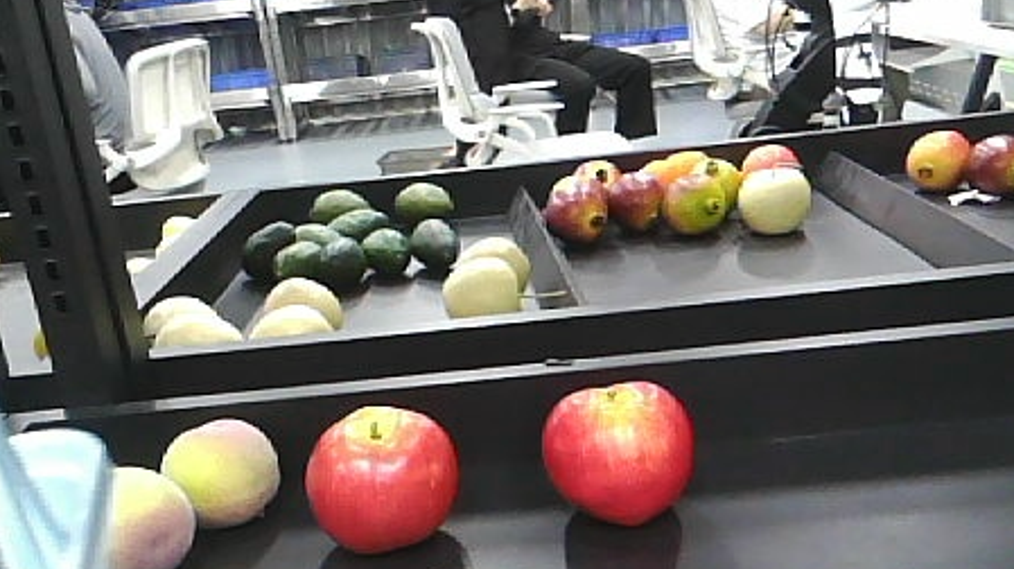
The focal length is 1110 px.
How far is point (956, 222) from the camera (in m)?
1.114
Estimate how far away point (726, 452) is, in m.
0.807
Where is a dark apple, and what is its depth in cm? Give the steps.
Position in the image: (622, 439)
Opposite edges: (543, 453), (692, 453)
Size in pixels = 692 - 543 = 149 px
Real size ≈ 9.4 cm
Distance from the camera = focal length × real size / size in pixels = 1110 × 9.4 / 149 = 70.0 cm
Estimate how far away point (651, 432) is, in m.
0.691
